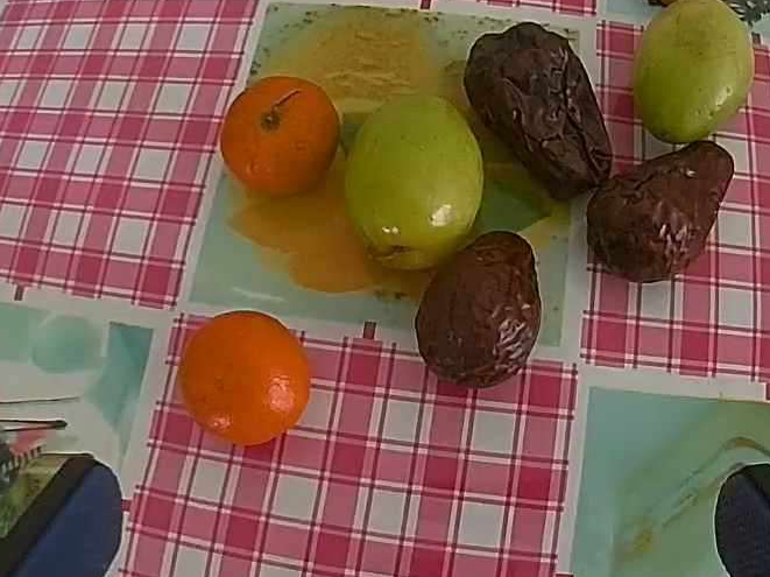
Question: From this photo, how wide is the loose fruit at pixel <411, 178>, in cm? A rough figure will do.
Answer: 4 centimeters

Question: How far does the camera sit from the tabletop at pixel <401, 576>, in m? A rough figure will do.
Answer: 0.18 meters

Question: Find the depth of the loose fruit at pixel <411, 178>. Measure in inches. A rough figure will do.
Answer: 7 inches

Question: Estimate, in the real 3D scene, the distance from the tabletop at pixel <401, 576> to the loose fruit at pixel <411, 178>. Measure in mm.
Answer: 107 millimeters

